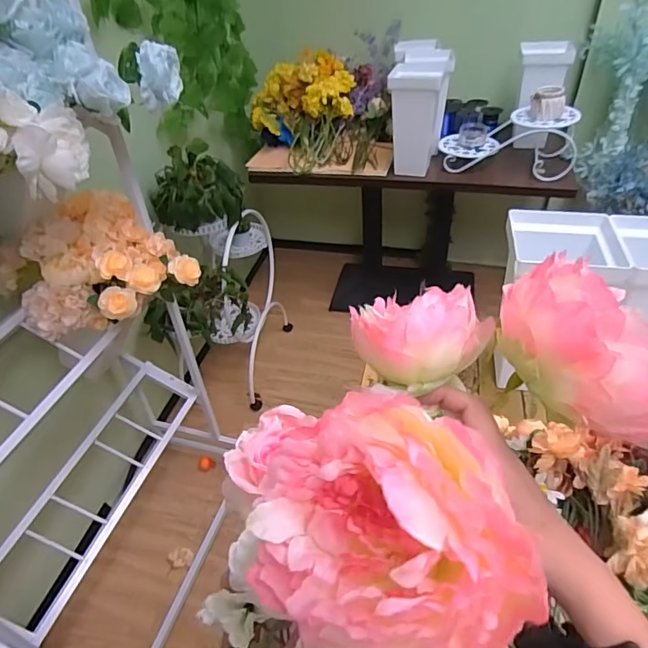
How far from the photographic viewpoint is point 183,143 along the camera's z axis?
164.3cm

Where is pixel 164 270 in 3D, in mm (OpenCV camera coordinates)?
(-357, -120, 1086)

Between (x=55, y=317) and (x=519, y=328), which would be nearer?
(x=519, y=328)

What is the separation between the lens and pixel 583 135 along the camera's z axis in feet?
6.399

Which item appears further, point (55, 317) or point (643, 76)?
point (643, 76)

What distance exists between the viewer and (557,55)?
1.705 meters

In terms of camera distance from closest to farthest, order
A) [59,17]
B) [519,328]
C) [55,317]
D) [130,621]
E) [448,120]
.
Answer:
1. [519,328]
2. [59,17]
3. [55,317]
4. [130,621]
5. [448,120]

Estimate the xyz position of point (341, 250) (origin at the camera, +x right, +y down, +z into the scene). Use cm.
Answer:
(8.6, -36.7, 243.6)

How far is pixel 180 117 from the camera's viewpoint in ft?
5.318

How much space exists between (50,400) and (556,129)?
1.696 metres

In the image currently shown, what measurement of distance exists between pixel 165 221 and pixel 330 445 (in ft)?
4.849

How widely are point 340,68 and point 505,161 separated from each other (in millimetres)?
734

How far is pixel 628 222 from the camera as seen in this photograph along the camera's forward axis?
3.127 ft

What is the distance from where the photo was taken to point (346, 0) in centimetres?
215.3

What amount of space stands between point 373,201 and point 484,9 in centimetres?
89.0

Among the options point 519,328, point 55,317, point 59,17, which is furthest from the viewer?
point 55,317

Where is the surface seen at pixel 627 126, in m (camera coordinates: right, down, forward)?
(1.102, -0.716, 1.765)

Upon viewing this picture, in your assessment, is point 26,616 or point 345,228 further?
point 345,228

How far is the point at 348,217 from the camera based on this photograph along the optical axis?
7.418 feet

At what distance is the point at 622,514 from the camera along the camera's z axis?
0.683 m

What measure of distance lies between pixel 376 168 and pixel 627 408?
1.672 meters

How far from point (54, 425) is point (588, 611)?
1.334 metres

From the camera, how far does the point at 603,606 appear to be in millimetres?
288
